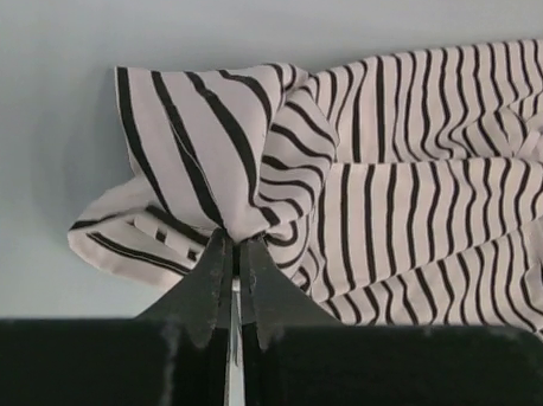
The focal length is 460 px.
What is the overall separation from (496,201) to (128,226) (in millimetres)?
263

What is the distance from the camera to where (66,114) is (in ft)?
0.772

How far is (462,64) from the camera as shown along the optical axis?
33.4 centimetres

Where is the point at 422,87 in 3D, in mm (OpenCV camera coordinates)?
(101, -78, 317)

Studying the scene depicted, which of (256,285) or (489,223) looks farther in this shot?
(489,223)

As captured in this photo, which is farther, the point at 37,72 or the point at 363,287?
the point at 363,287

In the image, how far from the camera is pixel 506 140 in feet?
1.160

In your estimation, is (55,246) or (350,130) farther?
(350,130)

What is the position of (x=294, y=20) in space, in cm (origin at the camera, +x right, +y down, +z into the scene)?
(1.4, -11.6, 29.3)

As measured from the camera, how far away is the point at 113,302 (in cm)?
25.0

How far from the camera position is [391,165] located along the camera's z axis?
307mm

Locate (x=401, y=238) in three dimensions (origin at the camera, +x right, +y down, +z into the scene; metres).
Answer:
(0.084, 0.023, 0.311)

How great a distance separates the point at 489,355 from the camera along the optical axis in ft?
0.116

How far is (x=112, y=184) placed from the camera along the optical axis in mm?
247

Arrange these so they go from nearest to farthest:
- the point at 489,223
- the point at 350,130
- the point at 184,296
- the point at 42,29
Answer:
the point at 184,296, the point at 42,29, the point at 350,130, the point at 489,223

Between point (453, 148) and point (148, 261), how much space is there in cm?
23.3

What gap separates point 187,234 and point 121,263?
40 mm

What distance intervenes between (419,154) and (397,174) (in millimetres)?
27

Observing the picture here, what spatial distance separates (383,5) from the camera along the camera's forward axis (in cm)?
32.7

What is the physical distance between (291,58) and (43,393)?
283 mm

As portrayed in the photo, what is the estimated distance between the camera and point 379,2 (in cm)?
32.5

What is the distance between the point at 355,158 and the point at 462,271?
12.4cm

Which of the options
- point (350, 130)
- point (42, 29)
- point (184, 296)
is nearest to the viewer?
point (184, 296)
